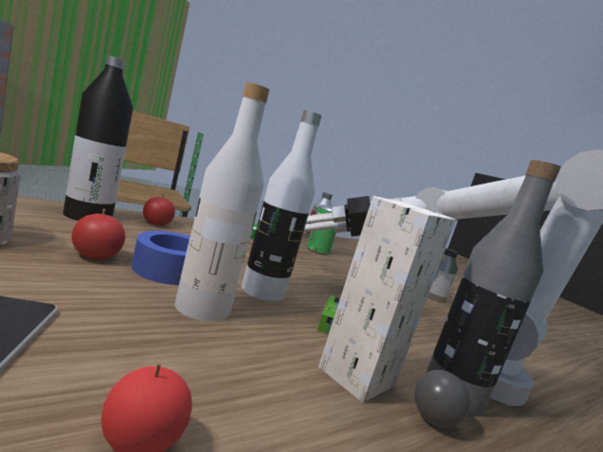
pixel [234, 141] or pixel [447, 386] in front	pixel [447, 386]
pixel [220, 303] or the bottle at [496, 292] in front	the bottle at [496, 292]
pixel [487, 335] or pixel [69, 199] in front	pixel [487, 335]
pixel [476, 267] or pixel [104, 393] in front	pixel [104, 393]
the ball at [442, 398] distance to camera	37.8 cm
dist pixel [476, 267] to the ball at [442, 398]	14.9 cm
